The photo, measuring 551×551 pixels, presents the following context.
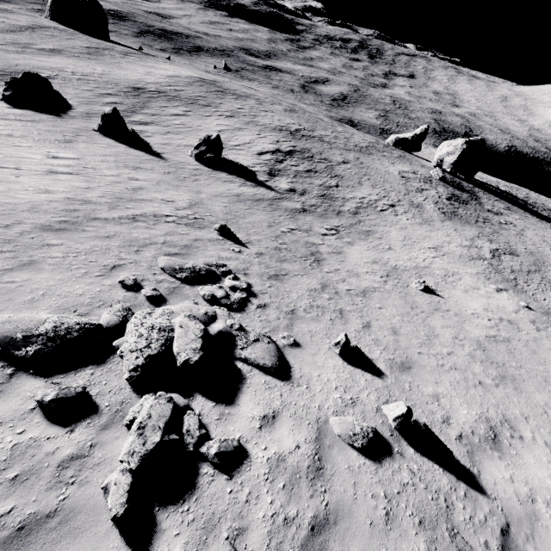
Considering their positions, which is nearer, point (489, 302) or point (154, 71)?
point (489, 302)

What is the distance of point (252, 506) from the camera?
454cm

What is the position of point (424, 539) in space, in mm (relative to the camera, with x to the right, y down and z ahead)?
(2658, 4696, 4902)

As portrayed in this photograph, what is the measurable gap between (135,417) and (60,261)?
6.17 metres

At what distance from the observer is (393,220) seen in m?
23.7

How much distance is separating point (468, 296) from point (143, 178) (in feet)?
68.0

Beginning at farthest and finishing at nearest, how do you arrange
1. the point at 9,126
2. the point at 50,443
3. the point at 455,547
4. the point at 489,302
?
the point at 9,126
the point at 489,302
the point at 455,547
the point at 50,443

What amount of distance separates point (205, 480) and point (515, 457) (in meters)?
7.86

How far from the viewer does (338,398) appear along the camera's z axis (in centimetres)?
705

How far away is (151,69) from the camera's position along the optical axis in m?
48.6

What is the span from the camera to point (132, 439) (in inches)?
183

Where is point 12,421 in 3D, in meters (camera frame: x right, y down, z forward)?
(-4.39, 2.44, 4.60)

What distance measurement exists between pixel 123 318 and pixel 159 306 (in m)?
1.15

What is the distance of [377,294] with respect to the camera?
1313 centimetres

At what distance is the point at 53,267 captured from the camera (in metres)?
8.22

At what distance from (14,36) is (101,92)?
30683mm

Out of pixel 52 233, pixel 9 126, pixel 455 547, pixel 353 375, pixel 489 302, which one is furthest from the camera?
pixel 9 126

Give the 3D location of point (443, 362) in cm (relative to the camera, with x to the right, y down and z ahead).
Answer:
(602, 310, 986)

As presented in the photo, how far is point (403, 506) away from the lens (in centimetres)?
526

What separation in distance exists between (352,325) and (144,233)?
30.5ft

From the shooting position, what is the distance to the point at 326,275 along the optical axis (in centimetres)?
1345

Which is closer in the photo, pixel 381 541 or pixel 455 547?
pixel 381 541
